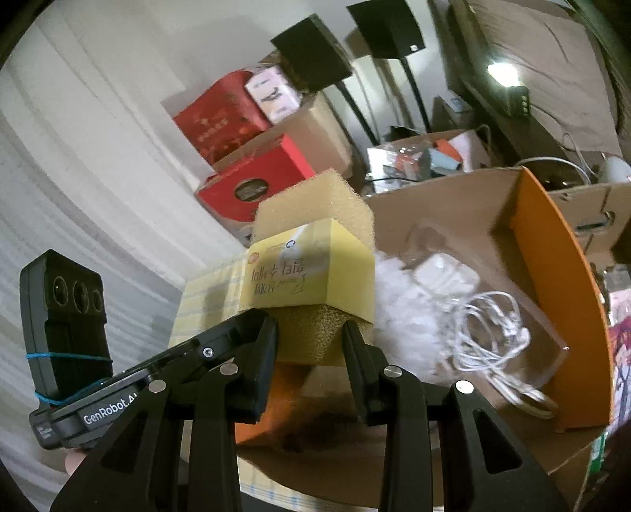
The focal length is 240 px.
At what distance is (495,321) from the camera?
168mm

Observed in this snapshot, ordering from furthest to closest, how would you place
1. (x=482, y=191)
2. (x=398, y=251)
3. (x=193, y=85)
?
(x=193, y=85) > (x=398, y=251) > (x=482, y=191)

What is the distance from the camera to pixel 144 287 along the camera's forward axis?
19.88 inches

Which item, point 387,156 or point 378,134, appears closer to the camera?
point 387,156

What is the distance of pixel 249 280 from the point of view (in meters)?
0.15

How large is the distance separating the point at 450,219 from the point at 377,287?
0.381 feet

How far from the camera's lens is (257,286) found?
14.4 centimetres

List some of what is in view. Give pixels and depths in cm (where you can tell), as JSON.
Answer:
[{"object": "coiled white cable", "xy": [493, 335]}, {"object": "fluffy white tuft", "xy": [406, 311], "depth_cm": 18.4}]

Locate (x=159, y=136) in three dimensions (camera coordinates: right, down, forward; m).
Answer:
(-0.461, -0.383, 0.565)

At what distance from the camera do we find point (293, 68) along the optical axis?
527mm

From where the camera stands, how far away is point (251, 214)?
0.74 m

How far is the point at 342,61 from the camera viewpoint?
48.9cm

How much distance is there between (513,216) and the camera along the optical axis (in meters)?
0.20

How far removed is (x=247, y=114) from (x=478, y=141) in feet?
2.12

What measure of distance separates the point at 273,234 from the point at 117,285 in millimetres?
554

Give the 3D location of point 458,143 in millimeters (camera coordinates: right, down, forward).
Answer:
(418, -334, 531)

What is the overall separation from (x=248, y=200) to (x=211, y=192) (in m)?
0.12

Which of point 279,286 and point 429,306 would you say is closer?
point 279,286
